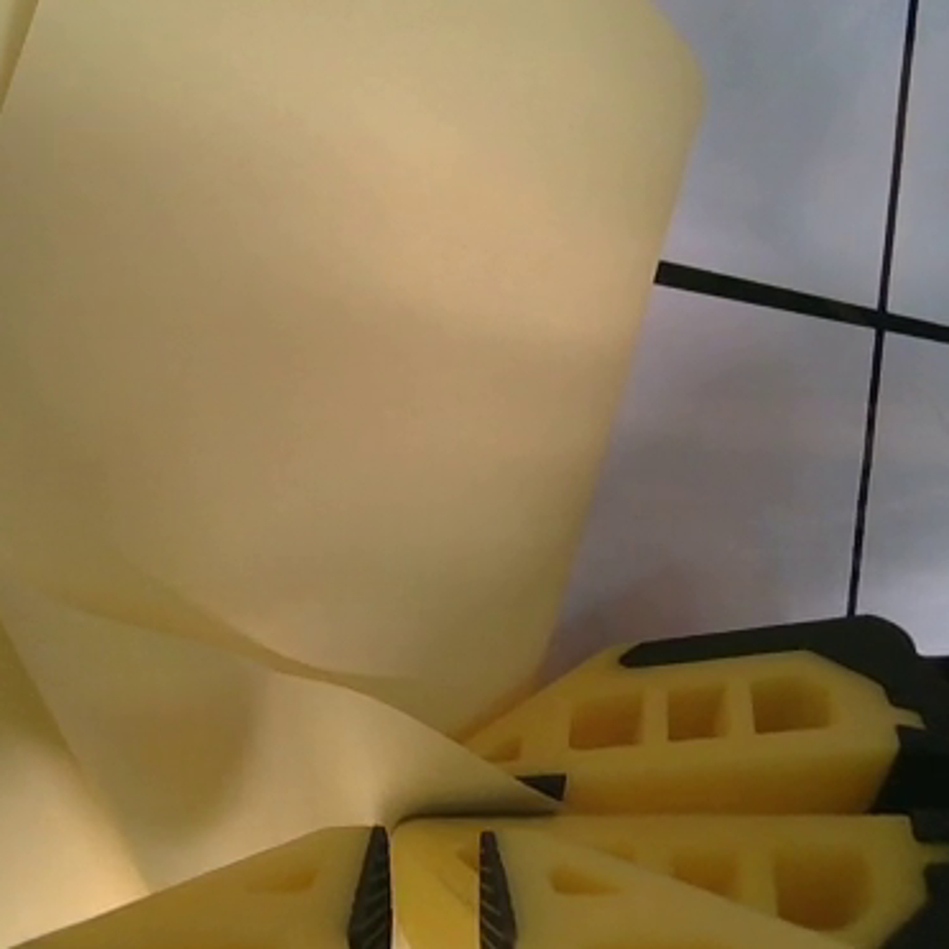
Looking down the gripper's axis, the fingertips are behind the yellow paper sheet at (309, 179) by 5.5 centimeters.
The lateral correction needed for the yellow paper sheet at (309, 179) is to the left.
